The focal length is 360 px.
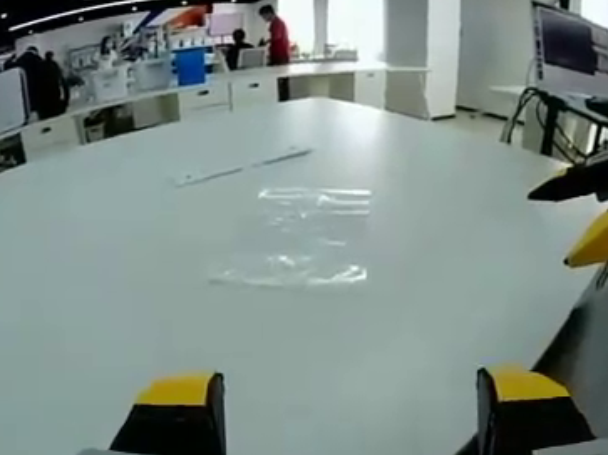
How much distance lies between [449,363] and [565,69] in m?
0.877

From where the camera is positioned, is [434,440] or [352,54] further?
[352,54]

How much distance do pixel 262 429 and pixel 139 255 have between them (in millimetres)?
287

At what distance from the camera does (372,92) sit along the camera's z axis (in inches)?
128.59

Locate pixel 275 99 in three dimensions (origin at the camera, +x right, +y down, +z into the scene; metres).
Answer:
(-0.246, -1.025, 2.730)

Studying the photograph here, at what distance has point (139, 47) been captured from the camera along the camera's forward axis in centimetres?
561.6

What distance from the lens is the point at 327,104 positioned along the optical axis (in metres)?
1.242

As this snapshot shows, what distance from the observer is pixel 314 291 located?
347 millimetres

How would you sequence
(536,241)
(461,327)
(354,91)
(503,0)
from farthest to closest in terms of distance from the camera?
(503,0) → (354,91) → (536,241) → (461,327)

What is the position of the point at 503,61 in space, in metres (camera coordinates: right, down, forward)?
(2.773, -2.365, 4.045)

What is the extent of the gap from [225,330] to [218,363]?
0.039 metres

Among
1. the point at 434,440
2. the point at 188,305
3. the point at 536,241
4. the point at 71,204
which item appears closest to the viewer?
the point at 434,440

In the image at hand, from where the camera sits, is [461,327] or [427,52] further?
[427,52]

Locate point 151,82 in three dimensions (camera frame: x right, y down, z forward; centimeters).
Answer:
(-122.9, -110.6, 244.7)

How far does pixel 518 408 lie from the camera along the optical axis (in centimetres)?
7.1

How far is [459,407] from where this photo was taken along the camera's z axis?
21.4 cm

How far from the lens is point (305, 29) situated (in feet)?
20.105

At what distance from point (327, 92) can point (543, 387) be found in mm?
3720

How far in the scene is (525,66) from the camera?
3.802 metres

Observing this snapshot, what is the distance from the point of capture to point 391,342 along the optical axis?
28.1cm

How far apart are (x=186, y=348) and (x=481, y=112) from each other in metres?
5.443

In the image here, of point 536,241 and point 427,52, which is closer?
point 536,241

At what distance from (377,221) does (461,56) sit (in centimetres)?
536.7
